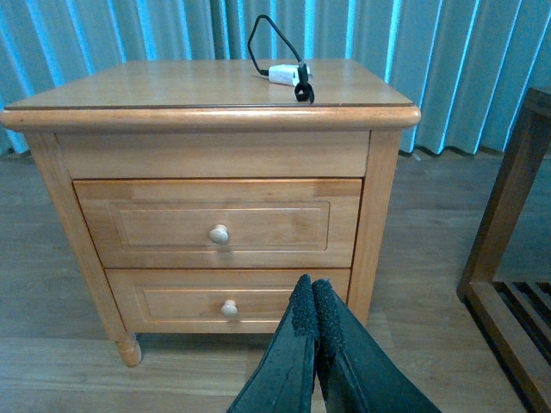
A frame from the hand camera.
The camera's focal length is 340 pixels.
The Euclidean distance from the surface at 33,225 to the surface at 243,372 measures 91 cm.
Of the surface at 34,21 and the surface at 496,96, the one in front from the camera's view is the surface at 34,21.
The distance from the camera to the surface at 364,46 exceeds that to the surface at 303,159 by 93 cm.
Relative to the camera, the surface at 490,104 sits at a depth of 142 cm.
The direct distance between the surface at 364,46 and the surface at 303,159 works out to 115 cm.
